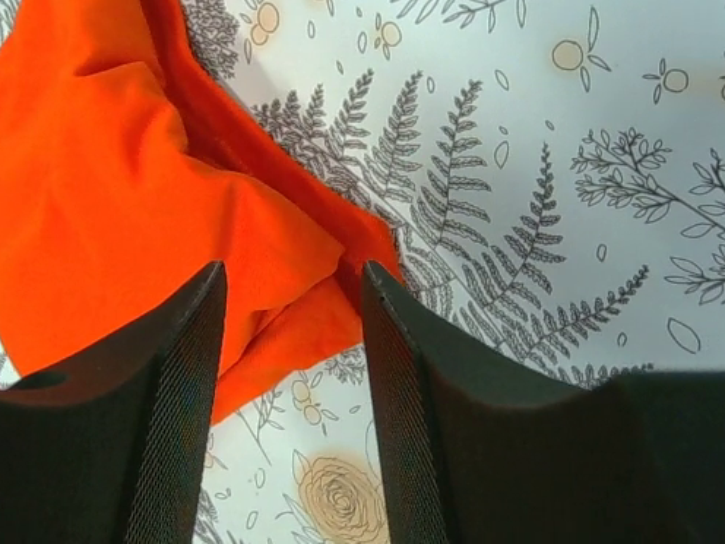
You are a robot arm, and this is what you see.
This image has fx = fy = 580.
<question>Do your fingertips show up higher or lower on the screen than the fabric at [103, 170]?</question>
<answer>Lower</answer>
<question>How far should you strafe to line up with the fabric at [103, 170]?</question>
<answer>Left: 6.3 cm</answer>
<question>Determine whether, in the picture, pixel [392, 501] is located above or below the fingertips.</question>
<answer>Below</answer>
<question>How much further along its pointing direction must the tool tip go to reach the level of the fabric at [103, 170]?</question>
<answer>4.8 cm</answer>
